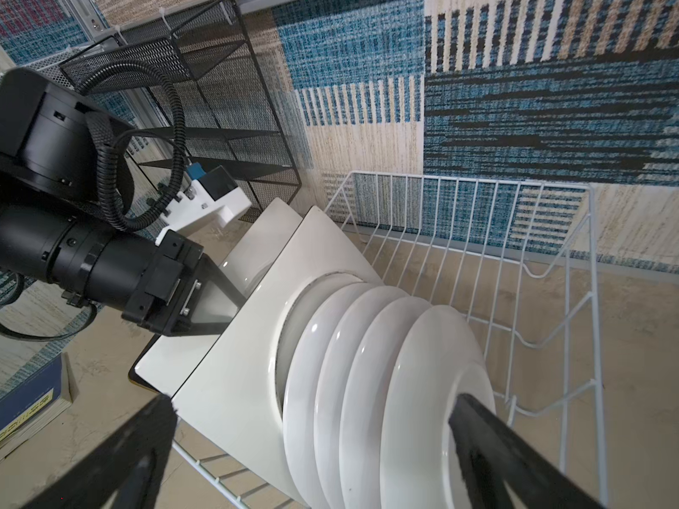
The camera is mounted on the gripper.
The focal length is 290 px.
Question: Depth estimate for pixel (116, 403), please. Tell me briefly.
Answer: Pixel (116, 403) sits about 43.1 cm away.

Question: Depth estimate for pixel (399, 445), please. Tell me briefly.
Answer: Pixel (399, 445) sits about 19.0 cm away.

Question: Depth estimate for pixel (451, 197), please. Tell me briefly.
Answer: Pixel (451, 197) sits about 49.9 cm away.

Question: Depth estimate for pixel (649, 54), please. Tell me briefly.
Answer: Pixel (649, 54) sits about 31.0 cm away.

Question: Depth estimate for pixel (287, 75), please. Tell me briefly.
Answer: Pixel (287, 75) sits about 47.0 cm away.

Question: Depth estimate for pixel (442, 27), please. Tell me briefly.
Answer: Pixel (442, 27) sits about 35.4 cm away.

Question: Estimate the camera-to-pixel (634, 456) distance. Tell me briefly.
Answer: 30.3 cm from the camera.

